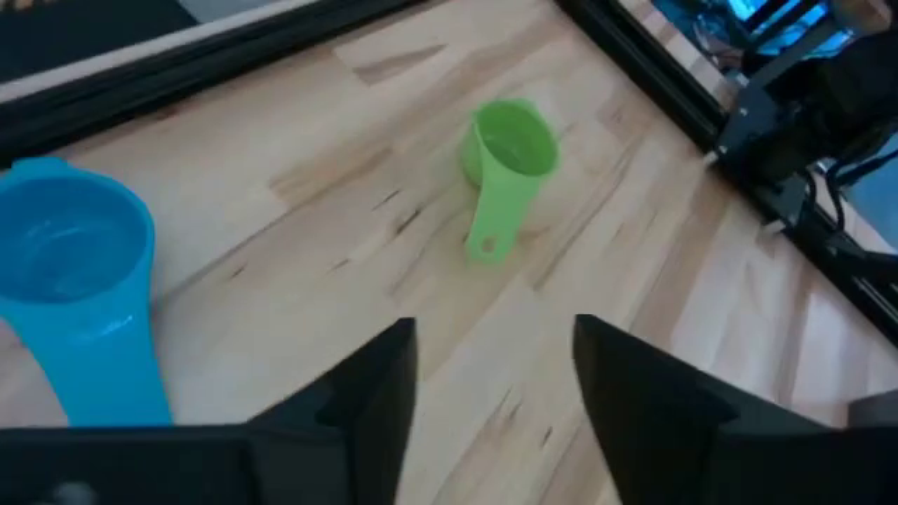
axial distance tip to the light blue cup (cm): 10.7
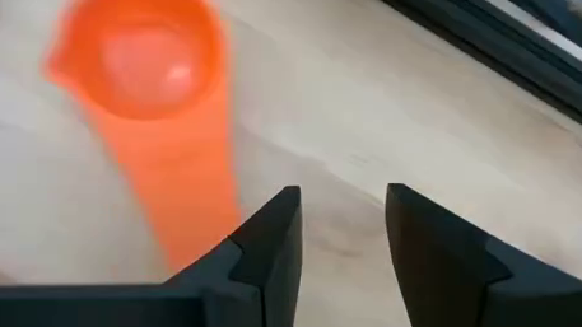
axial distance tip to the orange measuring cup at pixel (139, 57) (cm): 6.4
